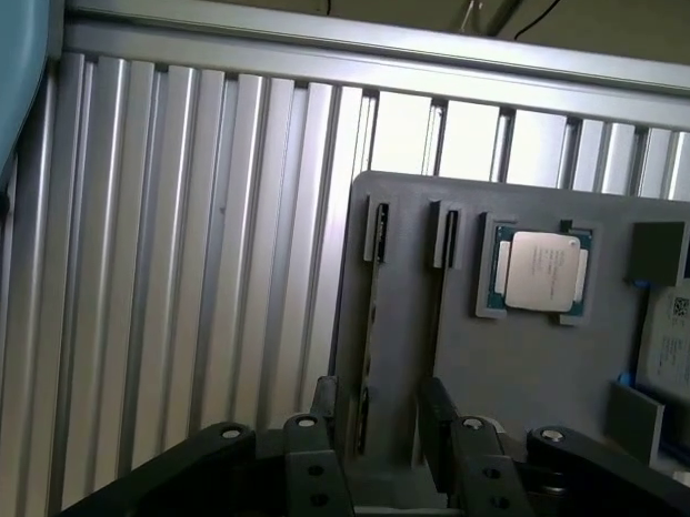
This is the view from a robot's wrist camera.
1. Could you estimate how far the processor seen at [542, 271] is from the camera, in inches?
9.3 inches
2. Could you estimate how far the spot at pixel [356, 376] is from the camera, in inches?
10.0 inches
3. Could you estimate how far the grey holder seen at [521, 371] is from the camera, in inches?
9.9 inches
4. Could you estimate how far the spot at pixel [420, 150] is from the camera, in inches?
10.0 inches
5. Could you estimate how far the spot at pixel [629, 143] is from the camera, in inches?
10.0 inches
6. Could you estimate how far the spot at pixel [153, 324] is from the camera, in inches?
10.1 inches
